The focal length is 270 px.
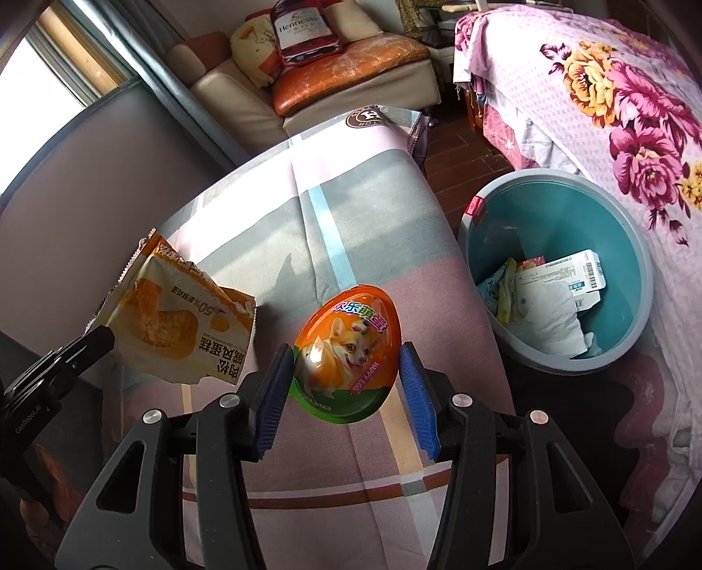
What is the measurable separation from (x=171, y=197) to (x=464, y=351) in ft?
3.17

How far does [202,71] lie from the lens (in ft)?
2.17

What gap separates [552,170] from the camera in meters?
0.24

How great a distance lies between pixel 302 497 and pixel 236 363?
0.12m

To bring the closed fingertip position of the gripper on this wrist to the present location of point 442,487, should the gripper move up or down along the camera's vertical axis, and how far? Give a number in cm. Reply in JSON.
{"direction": "down", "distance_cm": 8.6}

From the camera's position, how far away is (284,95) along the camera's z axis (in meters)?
0.83

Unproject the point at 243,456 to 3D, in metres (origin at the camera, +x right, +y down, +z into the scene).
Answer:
(-0.030, 0.051, 0.063)

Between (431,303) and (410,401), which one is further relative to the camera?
(431,303)

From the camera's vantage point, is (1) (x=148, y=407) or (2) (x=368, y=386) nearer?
(2) (x=368, y=386)

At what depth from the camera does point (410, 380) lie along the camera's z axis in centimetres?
10.2

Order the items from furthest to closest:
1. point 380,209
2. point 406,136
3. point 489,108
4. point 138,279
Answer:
point 489,108 > point 406,136 > point 380,209 > point 138,279

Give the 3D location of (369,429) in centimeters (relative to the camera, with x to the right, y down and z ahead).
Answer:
(1.5, 9.5, 15.8)

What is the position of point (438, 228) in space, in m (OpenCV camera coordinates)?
(0.077, -0.046, 0.212)

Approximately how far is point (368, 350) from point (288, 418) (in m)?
0.12

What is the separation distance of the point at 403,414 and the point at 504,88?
57.4 cm

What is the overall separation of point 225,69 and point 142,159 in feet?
1.55

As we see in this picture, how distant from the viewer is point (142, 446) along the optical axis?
0.05 m

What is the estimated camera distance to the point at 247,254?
11.49 inches

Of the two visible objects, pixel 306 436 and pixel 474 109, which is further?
pixel 474 109

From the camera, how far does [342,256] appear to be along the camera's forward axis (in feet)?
0.76

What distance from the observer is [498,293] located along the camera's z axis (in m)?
0.34

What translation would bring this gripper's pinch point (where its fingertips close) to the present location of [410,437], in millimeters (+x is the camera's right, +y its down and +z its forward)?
(39, 60, 15)

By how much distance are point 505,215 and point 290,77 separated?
1.09m

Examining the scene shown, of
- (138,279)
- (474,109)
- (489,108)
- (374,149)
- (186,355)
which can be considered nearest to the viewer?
(138,279)

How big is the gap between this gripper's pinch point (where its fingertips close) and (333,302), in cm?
2.8

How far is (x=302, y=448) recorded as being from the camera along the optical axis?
0.17m

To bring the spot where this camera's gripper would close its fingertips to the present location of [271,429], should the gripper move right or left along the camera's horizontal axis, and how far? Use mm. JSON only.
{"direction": "left", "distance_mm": 27}
